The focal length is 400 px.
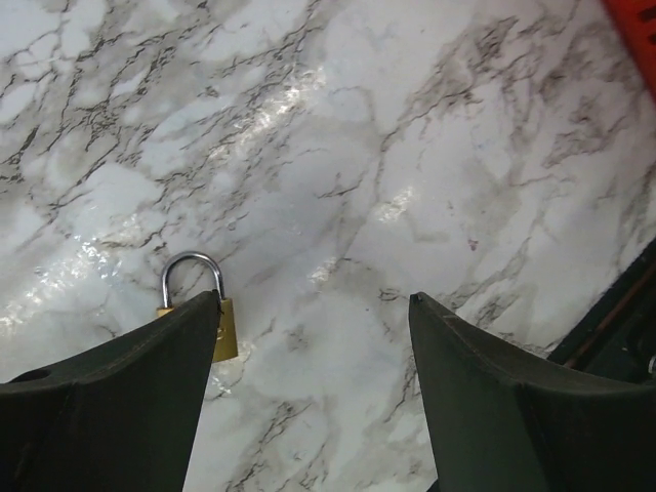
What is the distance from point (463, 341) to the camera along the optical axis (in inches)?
3.73

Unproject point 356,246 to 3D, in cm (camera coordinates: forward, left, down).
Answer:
(23.8, -1.5, -0.3)

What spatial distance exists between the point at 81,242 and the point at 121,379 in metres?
0.138

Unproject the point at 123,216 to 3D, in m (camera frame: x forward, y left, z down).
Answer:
(0.197, 0.102, -0.017)

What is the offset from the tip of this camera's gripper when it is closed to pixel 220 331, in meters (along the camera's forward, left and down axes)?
(0.053, 0.049, 0.022)

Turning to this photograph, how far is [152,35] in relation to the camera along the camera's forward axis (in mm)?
196

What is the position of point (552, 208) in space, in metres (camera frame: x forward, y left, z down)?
(0.286, -0.159, -0.030)

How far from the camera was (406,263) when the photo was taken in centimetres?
24.9

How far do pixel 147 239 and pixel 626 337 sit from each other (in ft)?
1.178

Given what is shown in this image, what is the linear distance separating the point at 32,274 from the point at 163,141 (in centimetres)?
8.7

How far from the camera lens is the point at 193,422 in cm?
12.2

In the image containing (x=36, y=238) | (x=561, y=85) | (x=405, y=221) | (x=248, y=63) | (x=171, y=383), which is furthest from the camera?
(x=561, y=85)

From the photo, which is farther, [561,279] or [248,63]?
[561,279]

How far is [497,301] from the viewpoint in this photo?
274 mm

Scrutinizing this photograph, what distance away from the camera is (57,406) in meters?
0.062

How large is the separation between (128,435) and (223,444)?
0.500 feet

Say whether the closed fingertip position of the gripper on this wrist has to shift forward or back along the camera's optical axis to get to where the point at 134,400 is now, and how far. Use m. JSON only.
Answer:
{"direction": "back", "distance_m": 0.063}

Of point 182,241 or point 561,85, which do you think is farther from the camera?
point 561,85

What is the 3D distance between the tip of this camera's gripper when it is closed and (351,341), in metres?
0.100

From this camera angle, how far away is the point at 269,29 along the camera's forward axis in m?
0.214

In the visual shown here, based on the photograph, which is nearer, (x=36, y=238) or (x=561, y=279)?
(x=36, y=238)

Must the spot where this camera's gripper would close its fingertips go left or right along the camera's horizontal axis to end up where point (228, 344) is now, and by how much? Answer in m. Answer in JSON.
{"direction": "left", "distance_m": 0.046}

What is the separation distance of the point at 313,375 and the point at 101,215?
0.141m

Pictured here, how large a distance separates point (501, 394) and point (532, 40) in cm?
28.4

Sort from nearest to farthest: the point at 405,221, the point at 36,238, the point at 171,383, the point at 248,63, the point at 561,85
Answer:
the point at 171,383 < the point at 36,238 < the point at 248,63 < the point at 405,221 < the point at 561,85

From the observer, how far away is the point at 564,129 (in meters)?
0.285

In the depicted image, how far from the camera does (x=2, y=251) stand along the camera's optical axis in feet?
0.594
